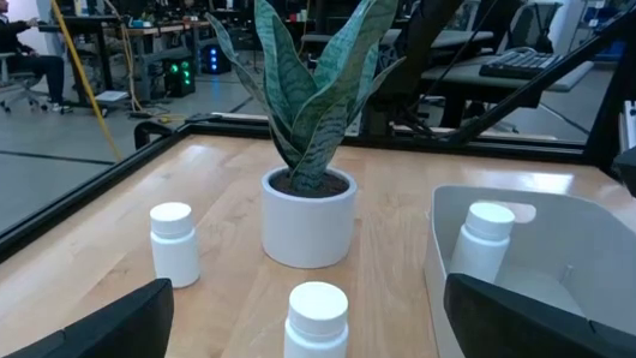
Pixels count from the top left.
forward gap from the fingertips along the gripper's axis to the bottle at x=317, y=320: 0.096m
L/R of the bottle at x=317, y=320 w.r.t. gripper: Right
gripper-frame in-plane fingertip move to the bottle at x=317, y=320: Right by 0.017m, down by 0.076m
